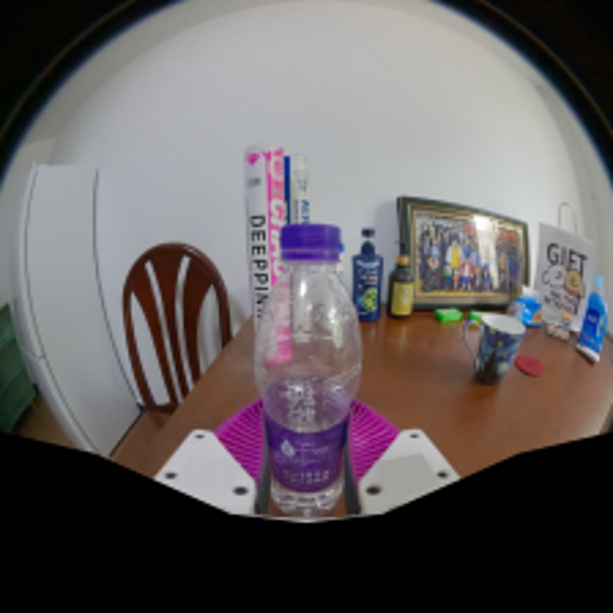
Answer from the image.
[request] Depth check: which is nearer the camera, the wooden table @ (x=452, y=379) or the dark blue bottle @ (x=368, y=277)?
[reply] wooden table
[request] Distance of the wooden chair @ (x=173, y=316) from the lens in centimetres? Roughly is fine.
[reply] 67
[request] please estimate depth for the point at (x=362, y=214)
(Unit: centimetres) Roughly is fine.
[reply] 70
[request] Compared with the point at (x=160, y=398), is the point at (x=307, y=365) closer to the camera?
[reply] Yes
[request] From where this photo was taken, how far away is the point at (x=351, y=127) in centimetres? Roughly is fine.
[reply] 61
